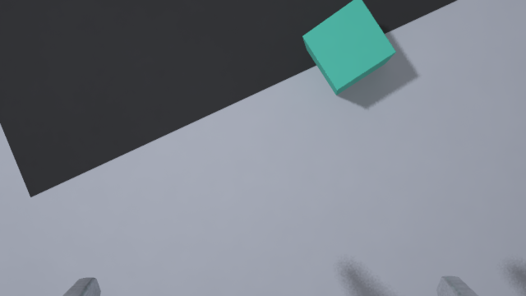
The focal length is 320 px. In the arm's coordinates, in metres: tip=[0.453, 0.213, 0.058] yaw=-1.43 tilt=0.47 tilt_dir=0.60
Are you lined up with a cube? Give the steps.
Cube: at (348, 46)
Where the gripper would land: (305, 189)
Offset right in the picture ≈ 0.026 m
Offset up in the picture ≈ 0.094 m
Picture right, in the arm's axes = (cos(yaw), sin(yaw)) = (cos(-1.43), sin(-1.43)) = (0.140, -0.990)
Picture up, in the arm's axes = (-sin(yaw), cos(yaw)) = (0.990, 0.140)
Move = offset right × picture right + offset up × picture up = 0.026 × (0.140, -0.990) + 0.094 × (0.990, 0.140) = (0.097, -0.013) m
New position = tip + move = (0.453, 0.213) + (0.097, -0.013) = (0.550, 0.200) m
Distance to move = √(0.097² + (-0.013)²) = 0.098 m
Lined up (within 0.02 m)? 0.098 ≥ 0.02, so no
